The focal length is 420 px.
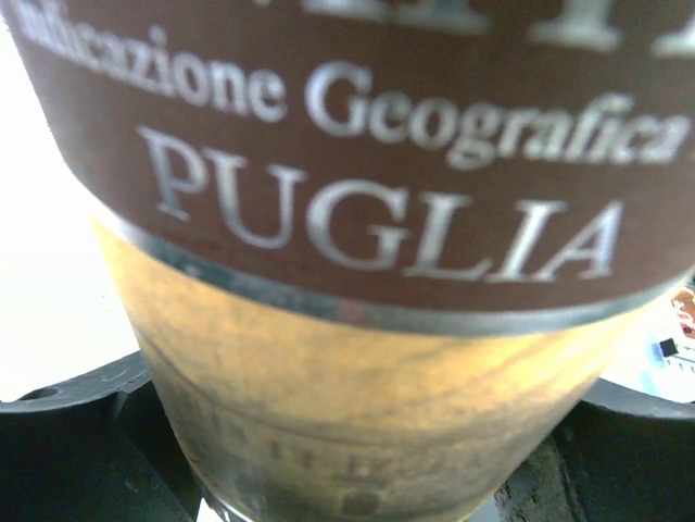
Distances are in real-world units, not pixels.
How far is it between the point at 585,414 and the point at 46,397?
46mm

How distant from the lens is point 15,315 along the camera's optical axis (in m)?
0.40

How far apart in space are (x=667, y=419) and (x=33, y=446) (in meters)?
0.05

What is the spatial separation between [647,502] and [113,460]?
0.04 m

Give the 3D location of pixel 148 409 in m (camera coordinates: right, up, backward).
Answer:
(-0.016, -0.011, -0.033)

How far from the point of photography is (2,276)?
1.366 feet

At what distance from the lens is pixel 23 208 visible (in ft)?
1.50

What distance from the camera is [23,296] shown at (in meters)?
0.41

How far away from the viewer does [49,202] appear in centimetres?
47.0

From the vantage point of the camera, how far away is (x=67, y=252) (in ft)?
1.48

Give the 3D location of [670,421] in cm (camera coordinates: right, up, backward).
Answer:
(2.5, -1.2, -3.2)

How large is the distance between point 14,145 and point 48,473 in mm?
609

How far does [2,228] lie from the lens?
0.44m

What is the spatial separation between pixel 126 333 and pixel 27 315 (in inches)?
3.54

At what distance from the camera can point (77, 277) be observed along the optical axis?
0.44 m

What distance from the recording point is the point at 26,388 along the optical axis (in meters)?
0.38

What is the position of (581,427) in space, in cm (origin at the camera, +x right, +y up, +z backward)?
(1.8, -1.3, -3.2)
